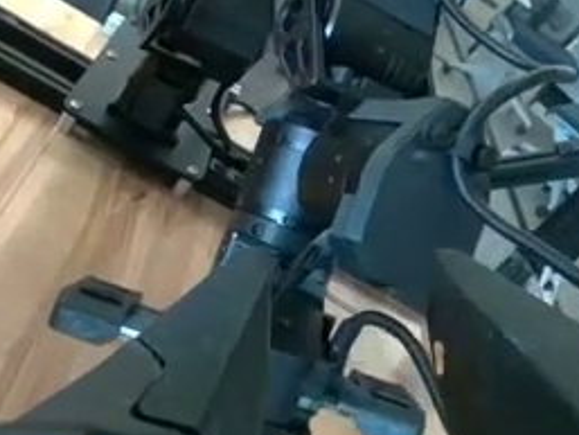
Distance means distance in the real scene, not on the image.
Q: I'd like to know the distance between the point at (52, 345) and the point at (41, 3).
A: Estimated: 399mm.
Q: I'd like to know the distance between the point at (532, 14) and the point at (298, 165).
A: Estimated: 5061mm.
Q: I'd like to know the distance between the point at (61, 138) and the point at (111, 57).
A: Estimated: 121mm.
